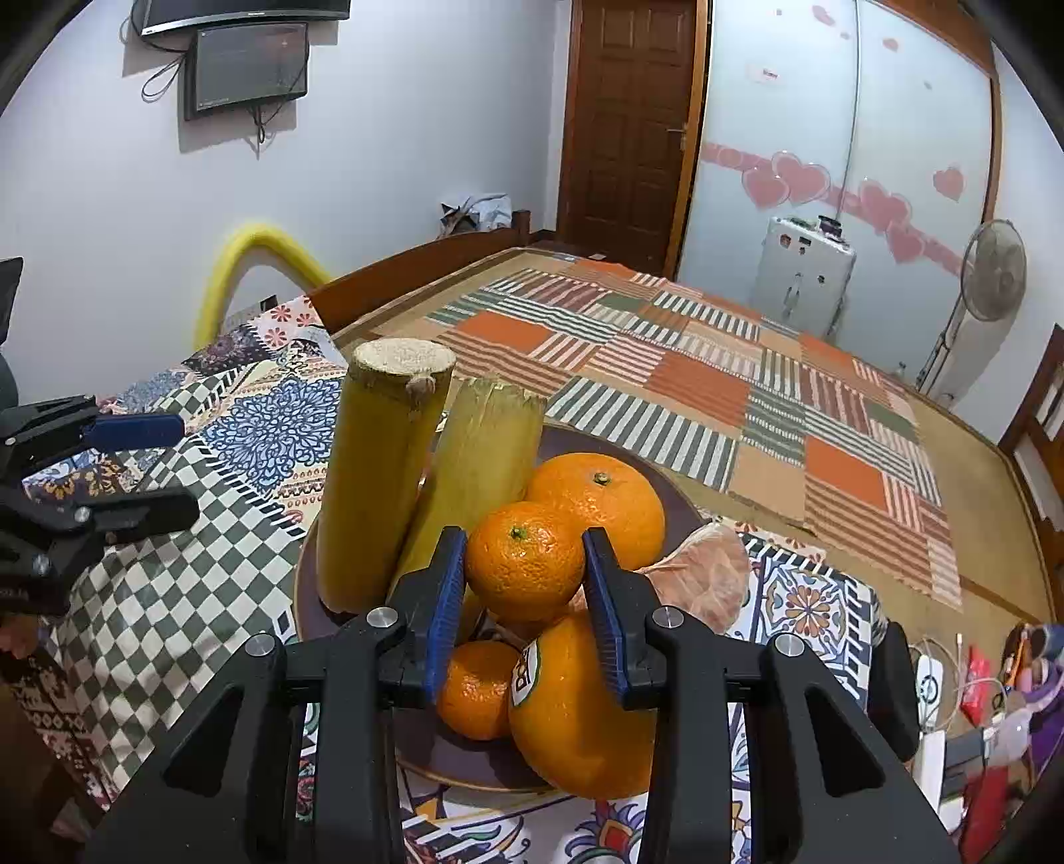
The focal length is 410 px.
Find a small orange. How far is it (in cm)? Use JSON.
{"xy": [526, 562], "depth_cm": 9.9}
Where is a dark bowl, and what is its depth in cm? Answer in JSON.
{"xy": [679, 506], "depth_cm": 20.4}
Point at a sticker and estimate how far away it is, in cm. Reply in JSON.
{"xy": [528, 671], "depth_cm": 9.8}
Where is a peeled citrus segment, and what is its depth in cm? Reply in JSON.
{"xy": [705, 579], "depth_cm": 14.1}
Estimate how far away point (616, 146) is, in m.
2.035
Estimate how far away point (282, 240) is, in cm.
106.0
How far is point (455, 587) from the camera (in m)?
0.096
